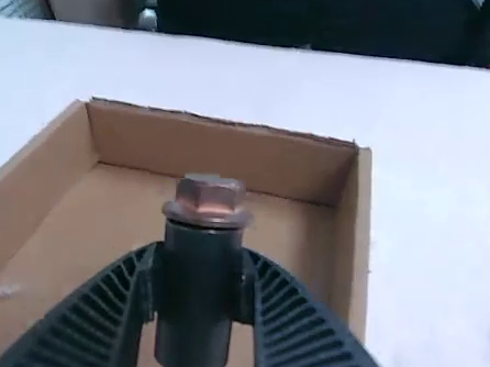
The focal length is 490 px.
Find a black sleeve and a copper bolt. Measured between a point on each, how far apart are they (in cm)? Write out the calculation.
Black sleeve: at (192, 293), depth ~ 11.7 cm
Copper bolt: at (204, 201), depth ~ 11.6 cm
Difference in the image plane ~ 2.2 cm
Depth difference = 11.7 - 11.6 = 0.1 cm
Total distance = sqrt(difference in the image plane**2 + depth difference**2) = sqrt(2.2**2 + 0.1**2) = 2.2 cm
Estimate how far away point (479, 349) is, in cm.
20.2
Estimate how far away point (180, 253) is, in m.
0.116
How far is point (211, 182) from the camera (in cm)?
11.6
